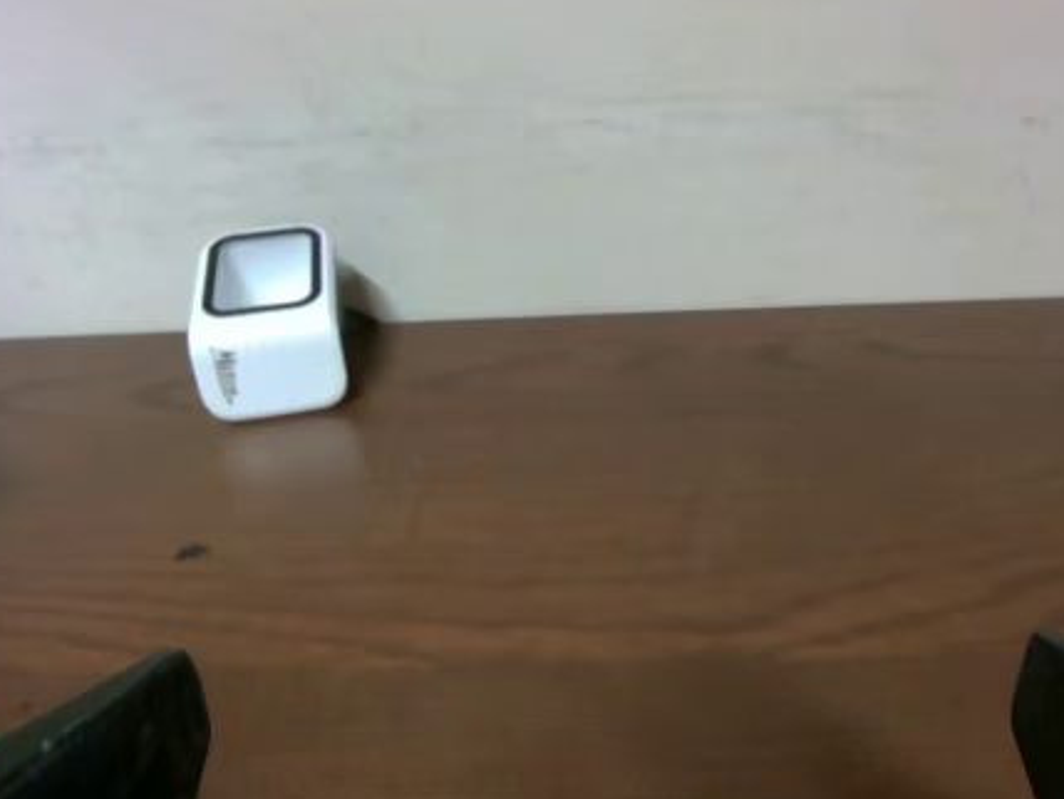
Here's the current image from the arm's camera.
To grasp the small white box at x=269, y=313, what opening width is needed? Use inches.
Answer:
3.4 inches
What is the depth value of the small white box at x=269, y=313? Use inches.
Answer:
18.6 inches
